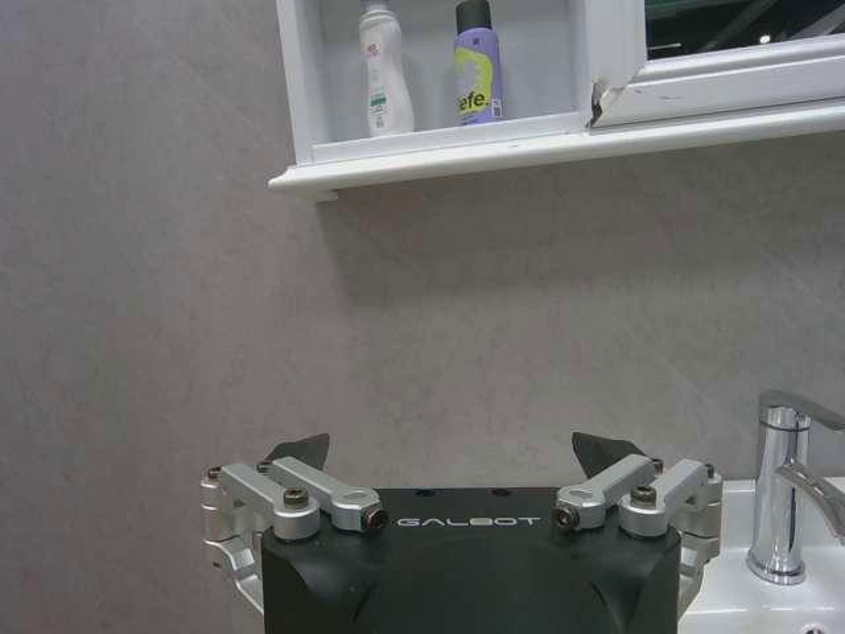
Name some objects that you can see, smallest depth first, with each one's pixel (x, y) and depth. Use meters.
- chrome faucet: [786, 420], 0.482 m
- purple bottle: [477, 52], 0.489 m
- white wall cabinet: [581, 83], 0.494 m
- white bottle: [390, 110], 0.503 m
- white sink: [732, 600], 0.503 m

